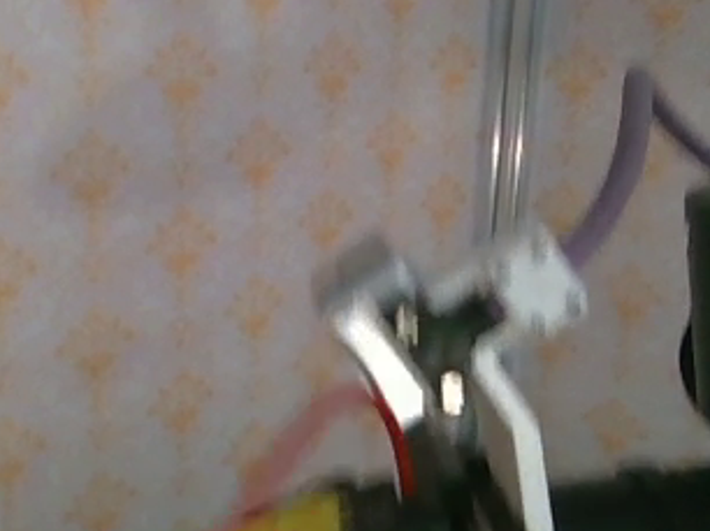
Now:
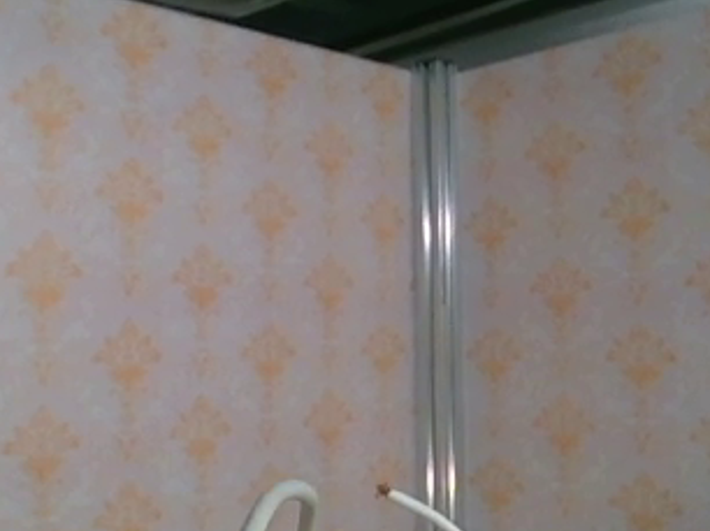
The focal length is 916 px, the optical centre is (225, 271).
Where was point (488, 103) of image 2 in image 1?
out of view
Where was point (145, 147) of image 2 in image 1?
out of view
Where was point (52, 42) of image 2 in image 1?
out of view
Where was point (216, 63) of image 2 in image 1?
out of view
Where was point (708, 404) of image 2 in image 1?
out of view
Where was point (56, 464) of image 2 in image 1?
out of view
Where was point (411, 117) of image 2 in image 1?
out of view
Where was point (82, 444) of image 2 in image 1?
out of view
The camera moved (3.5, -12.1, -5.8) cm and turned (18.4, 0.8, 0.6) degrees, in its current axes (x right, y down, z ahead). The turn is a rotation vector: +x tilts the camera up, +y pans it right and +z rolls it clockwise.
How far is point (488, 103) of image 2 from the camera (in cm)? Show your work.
Match in image 1: out of view, so can't triangulate
Depth by eye ≈ 87.7 cm
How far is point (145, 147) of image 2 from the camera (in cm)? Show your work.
Match in image 1: out of view, so can't triangulate
Depth by eye ≈ 71.5 cm
